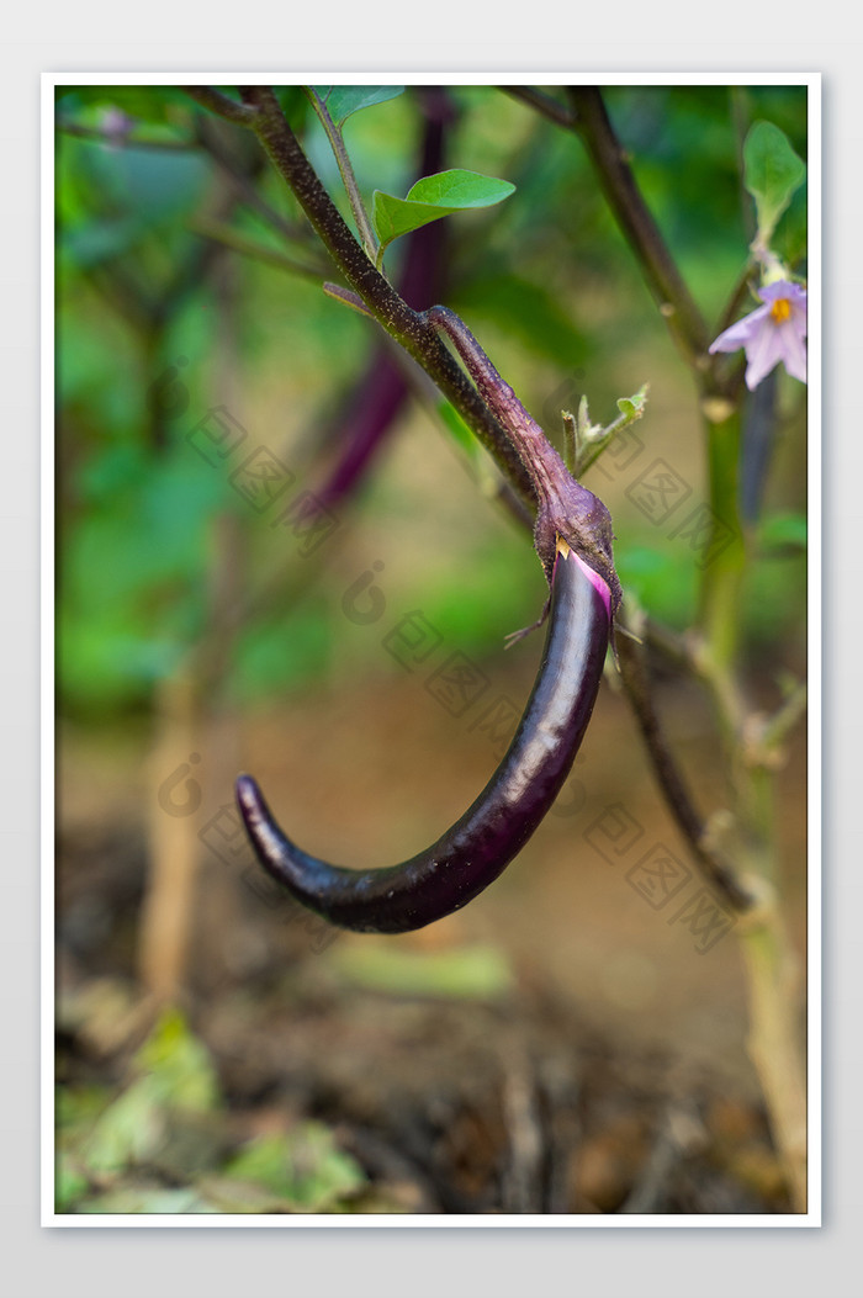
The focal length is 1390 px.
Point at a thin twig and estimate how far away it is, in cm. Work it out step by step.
Position in the image: (379, 285)
Edge pixels: (243, 90), (531, 498)
Size in the image = √((531 - 243)² + (498 - 90)²) = 499 px
Real size ≈ 14.4 cm
Distance from the camera = focal length × real size / size in the image = 1390 × 14.4 / 499 = 40.1 cm
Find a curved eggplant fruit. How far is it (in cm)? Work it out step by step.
Position in the image: (497, 799)
Edge pixels: (334, 923), (610, 592)
Size in the image = √((610 - 334)² + (923 - 592)²) = 431 px
Real size ≈ 11.0 cm
Distance from the camera = focal length × real size / size in the image = 1390 × 11.0 / 431 = 35.5 cm
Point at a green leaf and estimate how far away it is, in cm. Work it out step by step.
Position in the image: (428, 971)
Edge pixels: (335, 964), (512, 976)
Size in the image = √((512 - 335)² + (976 - 964)²) = 177 px
Real size ≈ 9.7 cm
Distance from the camera = focal length × real size / size in the image = 1390 × 9.7 / 177 = 76.2 cm
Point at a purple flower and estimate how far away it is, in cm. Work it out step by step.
Position in the image: (771, 334)
Edge pixels: (746, 386), (798, 285)
Size in the image = √((798 - 746)² + (386 - 285)²) = 114 px
Real size ≈ 3.7 cm
Distance from the camera = focal length × real size / size in the image = 1390 × 3.7 / 114 = 45.1 cm
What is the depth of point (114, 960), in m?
0.798
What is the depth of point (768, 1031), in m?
0.555
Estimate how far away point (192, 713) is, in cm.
79.8
